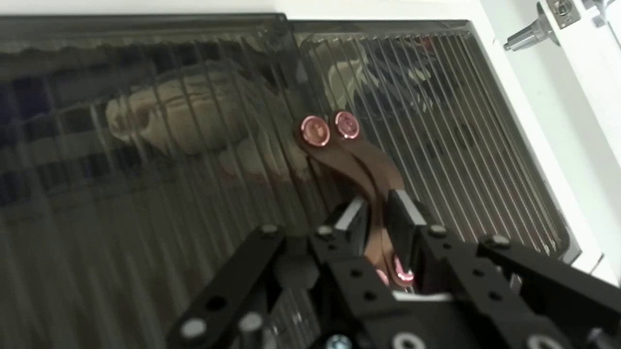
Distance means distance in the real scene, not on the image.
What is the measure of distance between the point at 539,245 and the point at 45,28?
308 millimetres

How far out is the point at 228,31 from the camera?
0.178 meters

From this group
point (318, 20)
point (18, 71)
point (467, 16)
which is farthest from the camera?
point (467, 16)

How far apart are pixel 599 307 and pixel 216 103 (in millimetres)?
149

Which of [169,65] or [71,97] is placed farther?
[169,65]

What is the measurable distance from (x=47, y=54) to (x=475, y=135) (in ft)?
0.826

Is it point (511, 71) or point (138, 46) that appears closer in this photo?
point (138, 46)

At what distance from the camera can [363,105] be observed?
0.213 meters

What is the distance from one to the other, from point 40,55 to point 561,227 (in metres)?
0.332

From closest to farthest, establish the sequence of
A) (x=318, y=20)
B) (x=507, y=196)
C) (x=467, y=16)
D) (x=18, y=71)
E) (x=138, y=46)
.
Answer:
(x=18, y=71) < (x=138, y=46) < (x=318, y=20) < (x=507, y=196) < (x=467, y=16)

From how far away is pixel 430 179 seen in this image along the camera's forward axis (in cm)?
22.4

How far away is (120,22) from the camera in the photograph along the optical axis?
0.152 m

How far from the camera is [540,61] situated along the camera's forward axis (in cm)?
108.4

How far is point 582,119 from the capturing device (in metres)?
1.061

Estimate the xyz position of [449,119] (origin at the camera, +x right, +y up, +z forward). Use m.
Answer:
(0.097, 0.038, 0.248)

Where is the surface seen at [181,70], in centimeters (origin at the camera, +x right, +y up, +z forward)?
(-5.8, 4.7, 16.0)

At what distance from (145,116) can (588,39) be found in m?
0.655

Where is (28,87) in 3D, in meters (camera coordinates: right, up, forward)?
(-0.104, 0.032, 0.132)

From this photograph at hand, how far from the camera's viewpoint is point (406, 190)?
0.698 feet

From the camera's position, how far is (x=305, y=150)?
0.539ft

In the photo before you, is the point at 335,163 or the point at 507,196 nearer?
the point at 335,163

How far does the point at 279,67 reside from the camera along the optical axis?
188 millimetres

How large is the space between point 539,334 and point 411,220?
0.067 metres
